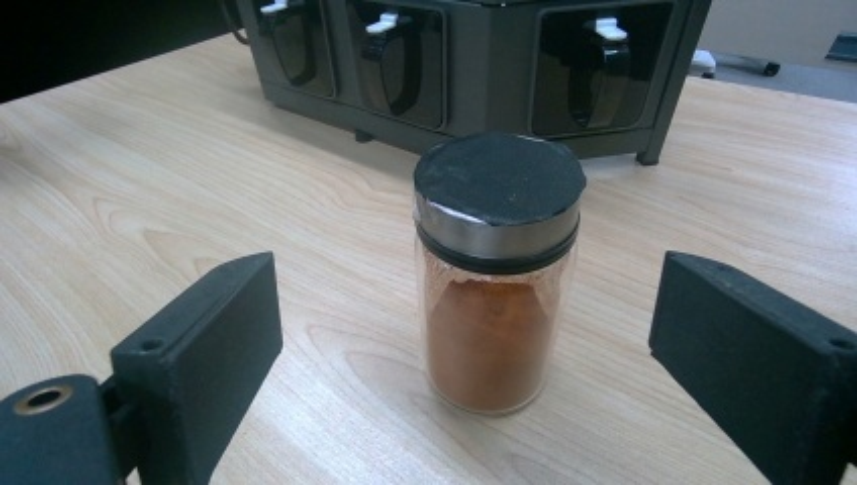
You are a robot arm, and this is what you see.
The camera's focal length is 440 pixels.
Width across the black-lidded jar at pixel x=498, y=180, please. Reply in plain English.
Just about 2.1 in.
So how long's the black-lidded jar at pixel x=498, y=180? Reply in plain English.
I make the black-lidded jar at pixel x=498, y=180 about 4.9 in.
